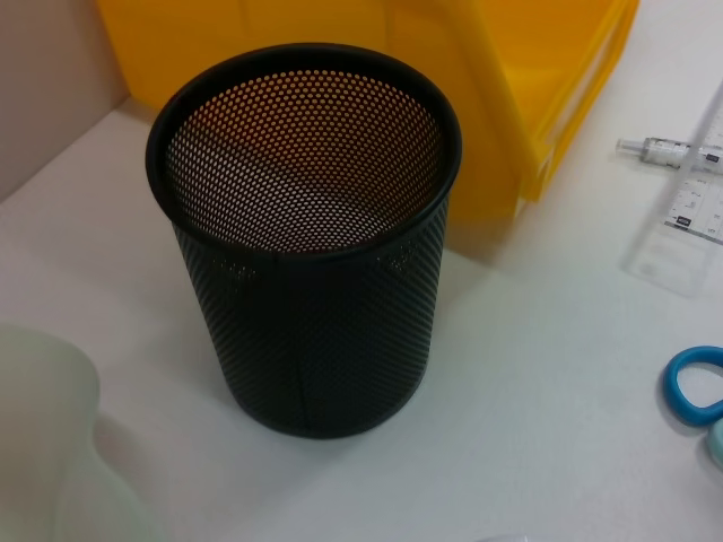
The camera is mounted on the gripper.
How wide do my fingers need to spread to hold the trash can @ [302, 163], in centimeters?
about 7.7 centimeters

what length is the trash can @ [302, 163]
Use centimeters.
about 12.7 centimeters

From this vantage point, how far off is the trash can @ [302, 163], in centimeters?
about 23.8 centimeters

